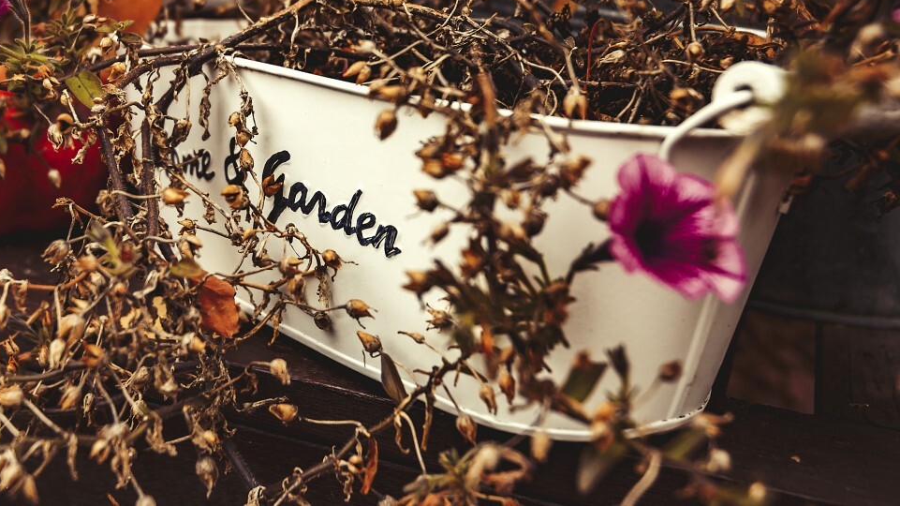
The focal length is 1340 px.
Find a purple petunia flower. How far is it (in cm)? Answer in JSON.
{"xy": [676, 230], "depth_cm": 50.7}
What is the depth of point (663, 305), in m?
0.555
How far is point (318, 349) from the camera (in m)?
0.662
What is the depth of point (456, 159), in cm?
51.8
